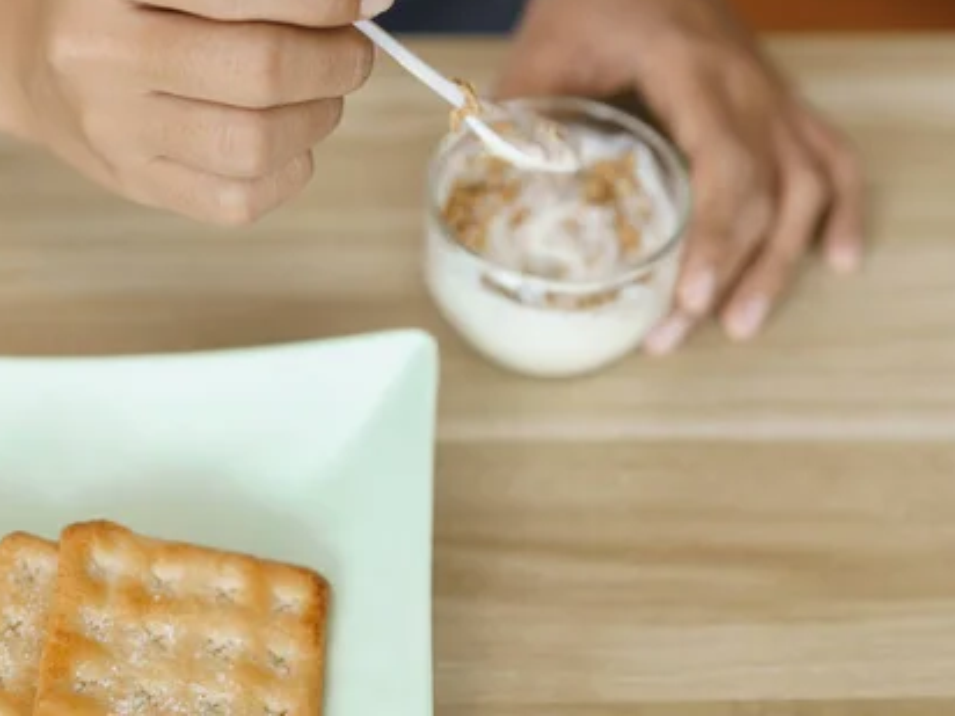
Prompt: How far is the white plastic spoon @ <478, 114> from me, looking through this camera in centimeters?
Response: 61.5

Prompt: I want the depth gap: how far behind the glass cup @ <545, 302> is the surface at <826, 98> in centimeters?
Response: 11.3

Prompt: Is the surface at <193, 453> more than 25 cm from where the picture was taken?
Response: Yes.

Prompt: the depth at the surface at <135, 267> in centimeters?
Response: 65.9

